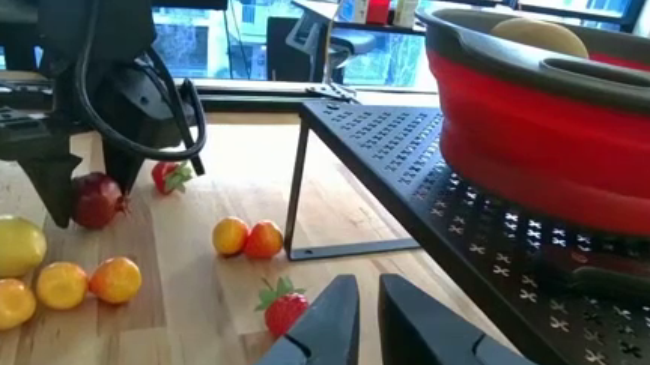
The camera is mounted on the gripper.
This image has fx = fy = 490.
**Question:** Of the surface at column 557, row 356 and the surface at column 137, row 295, is the latter farther from the camera? Answer yes or no.
**Answer:** yes

**Question:** how far apart the surface at column 6, row 265 and the surface at column 557, row 356
Answer in a sentence.
**Answer:** My estimate is 34.3 centimeters.

**Question:** Please compare the surface at column 175, row 199 and the surface at column 566, row 227 and say which is nearer to the camera. Answer in a sentence.
**Answer:** The closer one is the surface at column 566, row 227.

**Question:** camera-to-surface at column 23, row 38 minus camera-to-surface at column 6, row 265? Answer in a sentence.
**Answer:** My estimate is 57.7 centimeters.

**Question:** is the camera less than 14 centimeters away from the surface at column 507, row 38
Answer yes or no.
**Answer:** no

**Question:** What's the spatial distance between the surface at column 137, row 295 and the surface at column 566, row 227? Tell me briefly.
**Answer:** ~28.3 centimeters

**Question:** Now find how far the surface at column 507, row 38 is from the surface at column 175, row 199. Answer in a sentence.
**Answer:** It's about 34.2 centimeters.

